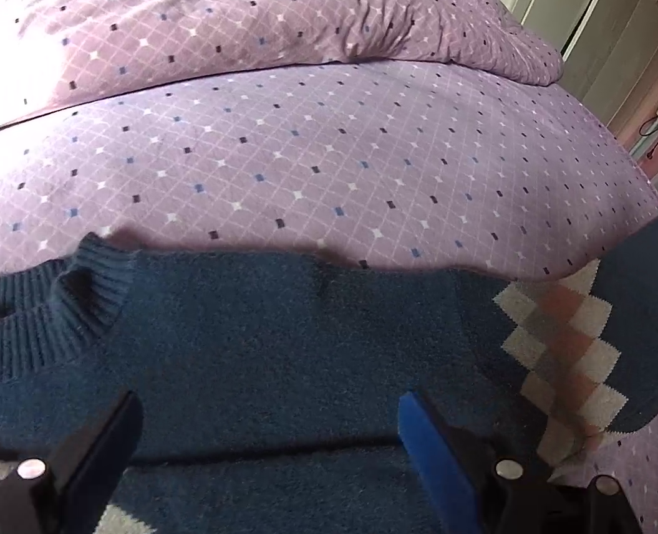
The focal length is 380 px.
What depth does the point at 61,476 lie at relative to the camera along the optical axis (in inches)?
2.22

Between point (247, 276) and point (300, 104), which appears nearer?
point (247, 276)

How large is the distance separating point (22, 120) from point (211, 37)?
226mm

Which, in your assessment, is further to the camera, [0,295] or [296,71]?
[296,71]

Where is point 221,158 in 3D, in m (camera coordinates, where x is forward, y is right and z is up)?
(0.320, -0.093, 0.097)

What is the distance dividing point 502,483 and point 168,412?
18.1 centimetres

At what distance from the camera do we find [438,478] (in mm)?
84

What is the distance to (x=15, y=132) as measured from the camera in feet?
0.927

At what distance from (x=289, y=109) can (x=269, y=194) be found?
127mm

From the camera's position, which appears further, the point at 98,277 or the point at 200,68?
the point at 200,68

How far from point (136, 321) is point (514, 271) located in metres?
0.332

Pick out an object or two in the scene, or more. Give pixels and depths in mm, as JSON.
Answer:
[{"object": "purple diamond-print bed", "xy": [267, 151], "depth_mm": 338}]

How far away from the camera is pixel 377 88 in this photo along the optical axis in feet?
1.509

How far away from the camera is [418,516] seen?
7.62 inches

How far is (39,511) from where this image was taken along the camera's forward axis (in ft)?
0.148

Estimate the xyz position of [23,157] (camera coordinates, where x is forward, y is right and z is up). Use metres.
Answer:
(0.268, -0.283, 0.110)

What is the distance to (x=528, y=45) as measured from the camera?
681 millimetres

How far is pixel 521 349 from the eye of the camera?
0.944 ft
